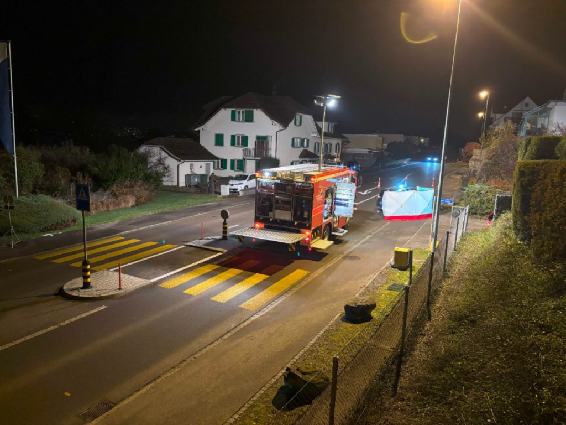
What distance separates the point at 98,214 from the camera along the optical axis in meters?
23.3

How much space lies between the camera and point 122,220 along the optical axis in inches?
884

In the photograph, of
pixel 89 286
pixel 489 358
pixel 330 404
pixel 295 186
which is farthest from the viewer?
pixel 295 186

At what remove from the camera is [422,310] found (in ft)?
31.7

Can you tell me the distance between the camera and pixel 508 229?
51.1 ft

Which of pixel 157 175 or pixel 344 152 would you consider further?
pixel 344 152

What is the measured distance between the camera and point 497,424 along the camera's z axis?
16.7 ft

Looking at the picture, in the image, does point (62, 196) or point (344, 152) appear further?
point (344, 152)

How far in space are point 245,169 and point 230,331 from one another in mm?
36759

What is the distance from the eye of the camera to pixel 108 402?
7.16m

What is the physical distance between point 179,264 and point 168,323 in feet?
16.2

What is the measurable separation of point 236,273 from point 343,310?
15.2 ft

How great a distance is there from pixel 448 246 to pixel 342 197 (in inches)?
205

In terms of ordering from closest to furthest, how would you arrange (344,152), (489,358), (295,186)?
(489,358), (295,186), (344,152)

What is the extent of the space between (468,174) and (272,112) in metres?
24.6

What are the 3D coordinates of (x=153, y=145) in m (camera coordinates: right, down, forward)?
(-12.58, -6.46, 37.78)

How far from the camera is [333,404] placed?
16.3 feet

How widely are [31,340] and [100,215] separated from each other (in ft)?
49.4

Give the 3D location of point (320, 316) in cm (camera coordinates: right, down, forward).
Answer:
(107, 292, 1097)

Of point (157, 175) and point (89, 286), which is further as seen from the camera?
point (157, 175)

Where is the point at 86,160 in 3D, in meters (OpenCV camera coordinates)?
(-15.59, -4.10, 30.89)

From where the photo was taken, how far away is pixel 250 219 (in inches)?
929

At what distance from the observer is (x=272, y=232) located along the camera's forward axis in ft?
54.5
